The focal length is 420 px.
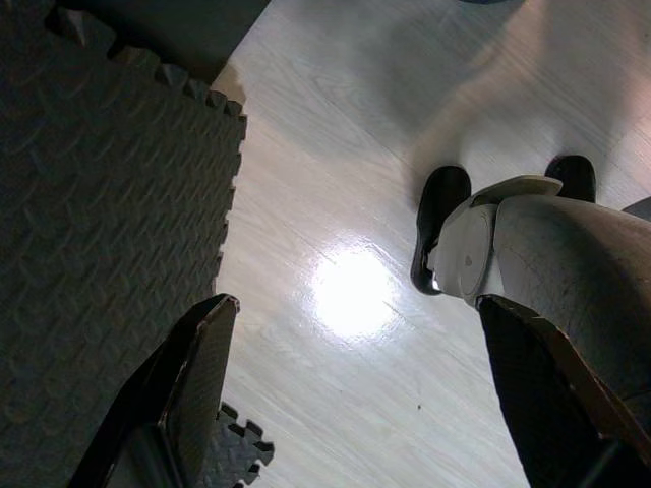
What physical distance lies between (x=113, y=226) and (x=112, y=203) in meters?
0.022

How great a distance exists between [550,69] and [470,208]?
1.222 ft

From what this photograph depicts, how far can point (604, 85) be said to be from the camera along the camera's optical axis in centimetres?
56.1

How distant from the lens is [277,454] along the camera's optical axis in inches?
29.02

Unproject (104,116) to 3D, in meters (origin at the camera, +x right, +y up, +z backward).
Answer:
(-0.174, 0.097, -0.321)

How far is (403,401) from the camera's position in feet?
2.293

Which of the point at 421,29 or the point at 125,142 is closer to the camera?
the point at 125,142

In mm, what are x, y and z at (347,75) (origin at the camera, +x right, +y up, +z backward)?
(26, 233, -582)

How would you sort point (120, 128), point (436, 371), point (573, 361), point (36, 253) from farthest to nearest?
point (436, 371) > point (120, 128) > point (36, 253) > point (573, 361)

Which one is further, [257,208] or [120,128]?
[257,208]

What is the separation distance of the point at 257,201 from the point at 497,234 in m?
0.447

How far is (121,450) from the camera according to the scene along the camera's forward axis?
63 mm

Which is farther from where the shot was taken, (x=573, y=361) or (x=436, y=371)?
(x=436, y=371)

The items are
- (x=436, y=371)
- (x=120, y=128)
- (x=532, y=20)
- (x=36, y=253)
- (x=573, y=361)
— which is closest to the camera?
(x=573, y=361)

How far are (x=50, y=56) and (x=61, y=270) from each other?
0.154 metres

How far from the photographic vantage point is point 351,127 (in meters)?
0.598

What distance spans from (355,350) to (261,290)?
18.2cm

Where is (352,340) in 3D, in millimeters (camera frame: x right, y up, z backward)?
(38, -160, -679)

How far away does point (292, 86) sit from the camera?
590 mm

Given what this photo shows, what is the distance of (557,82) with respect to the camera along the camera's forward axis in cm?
56.3

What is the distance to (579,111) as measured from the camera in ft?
1.869

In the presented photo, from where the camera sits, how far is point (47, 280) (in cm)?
30.7

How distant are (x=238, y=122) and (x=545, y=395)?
55.5cm
